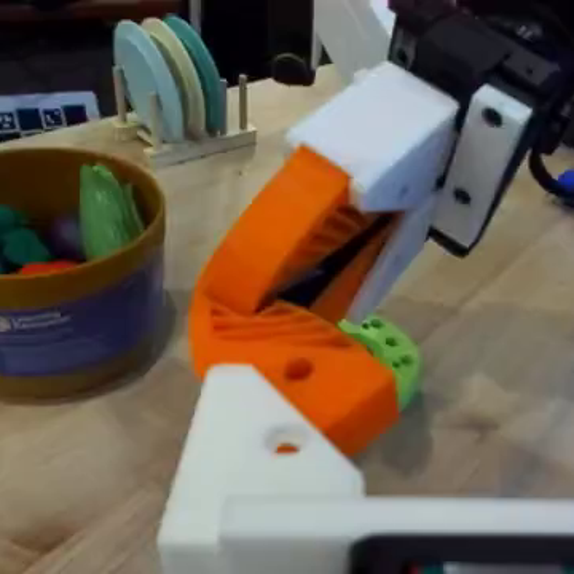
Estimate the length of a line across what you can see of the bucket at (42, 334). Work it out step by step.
Real span ≈ 15.4 cm
Opposite edges: (22, 149), (22, 397)
Span in pixels = 397 − 149 = 248 px
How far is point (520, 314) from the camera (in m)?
0.467
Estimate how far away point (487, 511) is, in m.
0.085
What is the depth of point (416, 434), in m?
0.355
